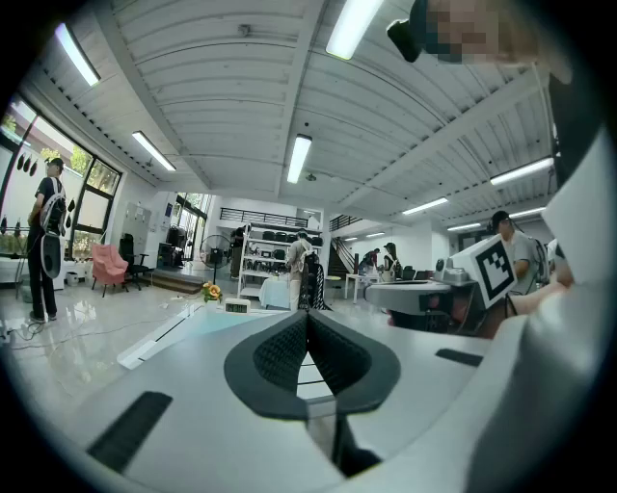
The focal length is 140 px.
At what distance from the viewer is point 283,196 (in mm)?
3993

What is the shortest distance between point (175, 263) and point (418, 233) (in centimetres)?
871.3

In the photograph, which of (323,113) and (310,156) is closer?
(323,113)

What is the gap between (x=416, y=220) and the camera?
445.1 centimetres

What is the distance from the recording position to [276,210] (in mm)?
5965

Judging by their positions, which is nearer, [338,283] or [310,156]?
[310,156]

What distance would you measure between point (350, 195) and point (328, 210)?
2.630ft

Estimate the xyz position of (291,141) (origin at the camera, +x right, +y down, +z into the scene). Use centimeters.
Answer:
(-22.2, -157.8, 201.8)

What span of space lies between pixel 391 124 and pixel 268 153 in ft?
6.599

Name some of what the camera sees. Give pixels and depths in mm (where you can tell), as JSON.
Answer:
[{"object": "file holder", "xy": [236, 305], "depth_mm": 659}, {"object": "person", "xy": [299, 253]}]

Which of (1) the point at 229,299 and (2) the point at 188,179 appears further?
(2) the point at 188,179

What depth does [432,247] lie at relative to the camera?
12.974 feet

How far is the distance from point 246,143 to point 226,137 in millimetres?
356

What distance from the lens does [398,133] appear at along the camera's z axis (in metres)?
1.548

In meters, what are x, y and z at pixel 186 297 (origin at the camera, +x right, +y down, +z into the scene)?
(-2.511, 1.185, 2.442)

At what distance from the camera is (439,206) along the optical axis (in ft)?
10.925

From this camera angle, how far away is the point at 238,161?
2.566 meters

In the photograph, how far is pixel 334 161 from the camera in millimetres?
2430
